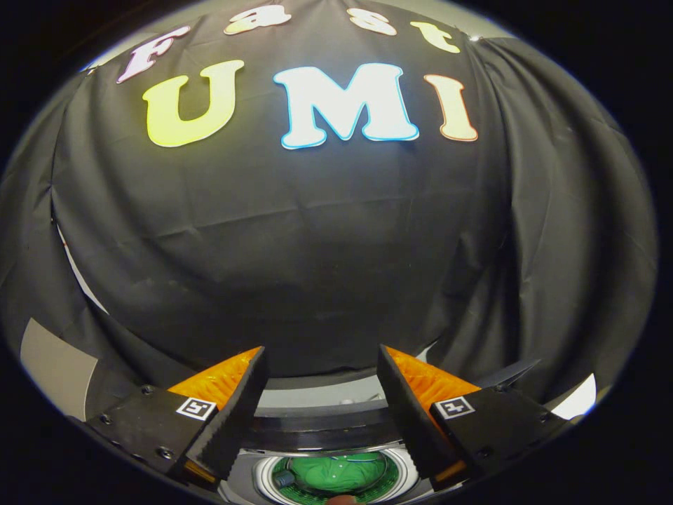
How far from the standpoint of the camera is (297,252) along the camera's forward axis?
64.1cm

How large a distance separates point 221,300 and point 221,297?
0.52 inches

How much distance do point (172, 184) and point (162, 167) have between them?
0.073 metres

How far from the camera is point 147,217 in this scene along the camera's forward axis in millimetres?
507

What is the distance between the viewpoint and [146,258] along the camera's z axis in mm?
548

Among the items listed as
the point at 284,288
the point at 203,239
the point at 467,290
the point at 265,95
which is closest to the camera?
the point at 265,95

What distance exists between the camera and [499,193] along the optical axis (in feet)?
2.171

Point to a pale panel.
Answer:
(56, 364)

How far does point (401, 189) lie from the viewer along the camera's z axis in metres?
0.622

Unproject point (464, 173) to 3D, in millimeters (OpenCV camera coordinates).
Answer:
(437, -312, 654)

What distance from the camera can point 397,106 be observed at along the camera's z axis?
0.506m

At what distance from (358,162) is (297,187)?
0.179 m

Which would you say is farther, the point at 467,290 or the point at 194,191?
the point at 467,290

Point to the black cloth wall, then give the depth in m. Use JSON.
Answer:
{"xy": [307, 245], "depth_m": 0.638}

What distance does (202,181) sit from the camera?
20.44 inches

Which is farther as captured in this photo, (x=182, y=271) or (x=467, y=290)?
(x=467, y=290)

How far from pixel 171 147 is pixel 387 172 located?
622 mm

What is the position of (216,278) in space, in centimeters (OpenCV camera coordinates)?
(-36.2, 8.6, 62.7)

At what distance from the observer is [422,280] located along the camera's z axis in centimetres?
79.5

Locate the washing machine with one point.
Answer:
(335, 440)

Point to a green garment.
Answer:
[338, 472]
